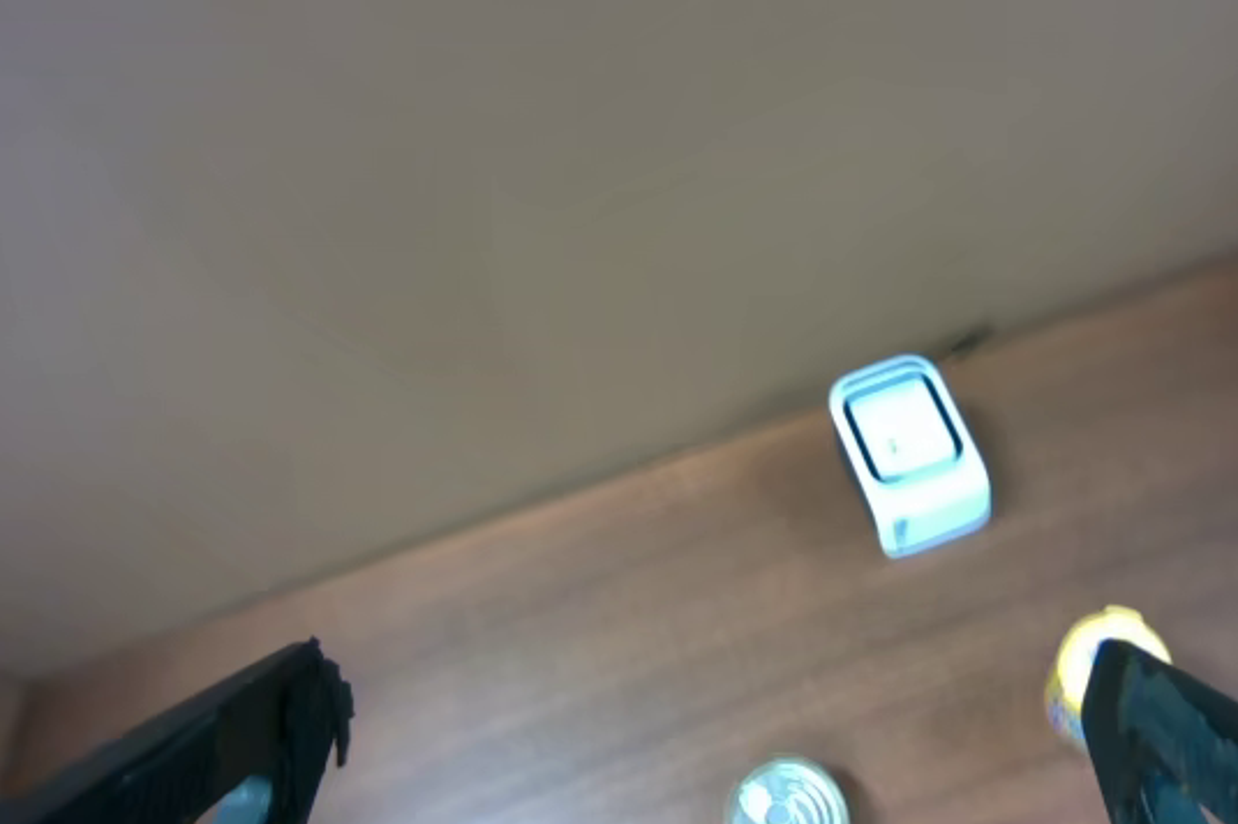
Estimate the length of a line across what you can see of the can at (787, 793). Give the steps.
Physical span ≈ 6.9 cm
Edge pixels: (733, 793), (841, 793)
Span in the image = 841 − 733 = 108 px
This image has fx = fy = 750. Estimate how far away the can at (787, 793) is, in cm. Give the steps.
Distance from the camera = focal length × physical span / span in the image = 750 × 6.9 / 108 = 47.9 cm
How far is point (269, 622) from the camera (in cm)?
69.5
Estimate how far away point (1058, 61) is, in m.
0.496
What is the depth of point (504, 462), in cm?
66.3
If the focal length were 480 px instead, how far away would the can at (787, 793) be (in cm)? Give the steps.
Distance from the camera = focal length × physical span / span in the image = 480 × 6.9 / 108 = 30.7 cm
